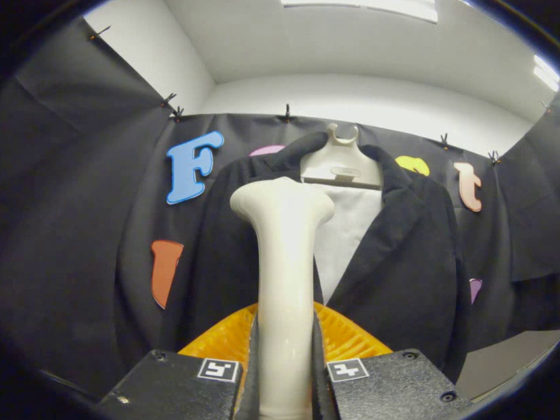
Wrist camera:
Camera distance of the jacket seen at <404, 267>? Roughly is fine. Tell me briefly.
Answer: Its depth is about 0.22 m.
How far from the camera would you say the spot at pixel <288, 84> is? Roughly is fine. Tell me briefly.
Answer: The depth is 1.49 m.
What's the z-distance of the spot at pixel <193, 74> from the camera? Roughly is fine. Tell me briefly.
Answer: Roughly 1.44 m.
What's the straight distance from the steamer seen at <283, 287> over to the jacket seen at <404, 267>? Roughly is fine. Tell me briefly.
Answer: Roughly 0.19 m.
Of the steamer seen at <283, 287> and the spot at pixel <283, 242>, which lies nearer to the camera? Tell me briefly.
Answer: The steamer seen at <283, 287> is nearer.
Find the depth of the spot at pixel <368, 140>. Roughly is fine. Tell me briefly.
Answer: The spot at pixel <368, 140> sits about 0.87 m away.
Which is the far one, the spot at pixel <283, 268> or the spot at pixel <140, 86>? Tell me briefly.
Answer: the spot at pixel <140, 86>
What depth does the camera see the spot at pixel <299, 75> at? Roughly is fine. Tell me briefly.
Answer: I'd say 1.50 m.
